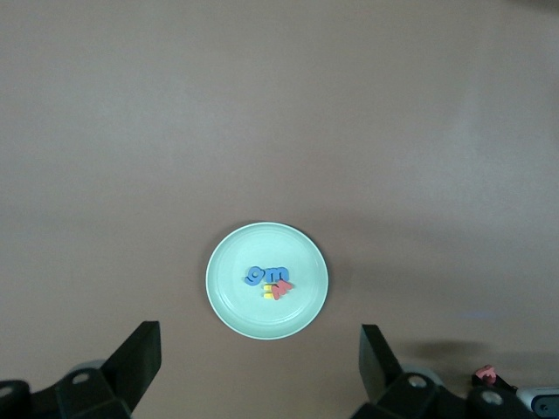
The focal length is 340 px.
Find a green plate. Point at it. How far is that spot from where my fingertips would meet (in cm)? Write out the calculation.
Where the fingertips would meet: pixel (261, 341), depth ≈ 16.4 cm
Green plate: pixel (263, 244), depth ≈ 56.6 cm
Forward = object depth - fingertip depth = 56.6 - 16.4 = 40.2 cm
Right of the fingertips ≈ -2.1 cm
Down from the fingertips ≈ -1.0 cm
Straight-line distance = √(forward² + right² + down²) = √(40.2² + (-2.1)² + (-1.0)²) = 40.3 cm
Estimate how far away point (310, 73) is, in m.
0.538
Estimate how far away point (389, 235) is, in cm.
57.2
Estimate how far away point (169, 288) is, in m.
0.577
